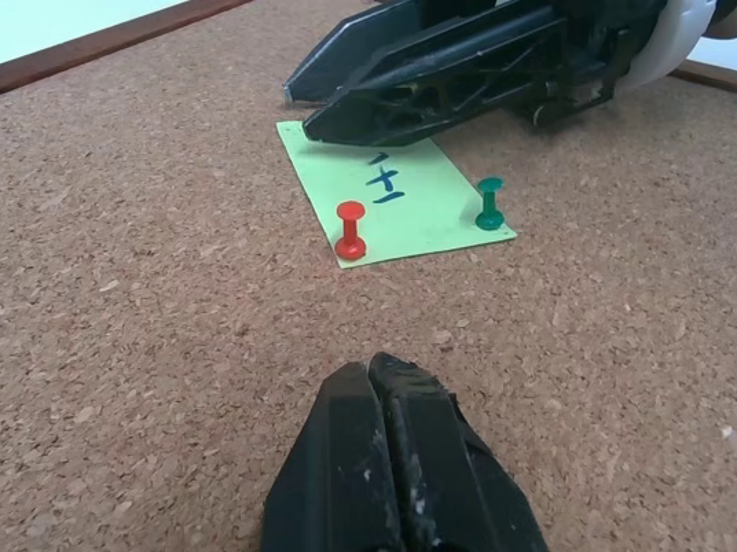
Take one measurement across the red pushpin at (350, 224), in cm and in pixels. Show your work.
Physical span ≈ 1.5 cm
Opposite edges: (350, 201), (350, 260)
Apparent span = 260 − 201 = 59 px
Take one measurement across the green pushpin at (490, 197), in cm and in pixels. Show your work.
Physical span ≈ 1.4 cm
Opposite edges: (490, 177), (490, 230)
Apparent span = 230 − 177 = 53 px
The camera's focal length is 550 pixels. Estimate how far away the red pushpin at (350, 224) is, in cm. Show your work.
Depth = focal length × physical span ÷ apparent span = 550 × 1.5 ÷ 59 = 14.0 cm
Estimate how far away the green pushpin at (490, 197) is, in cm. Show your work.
Depth = focal length × physical span ÷ apparent span = 550 × 1.4 ÷ 53 = 14.5 cm
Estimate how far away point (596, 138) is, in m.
0.189
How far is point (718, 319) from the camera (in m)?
0.131
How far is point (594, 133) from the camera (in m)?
0.190
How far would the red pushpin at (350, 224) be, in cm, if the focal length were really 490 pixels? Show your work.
Depth = focal length × physical span ÷ apparent span = 490 × 1.5 ÷ 59 = 12.5 cm
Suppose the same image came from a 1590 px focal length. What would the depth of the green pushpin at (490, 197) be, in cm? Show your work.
Depth = focal length × physical span ÷ apparent span = 1590 × 1.4 ÷ 53 = 42.0 cm
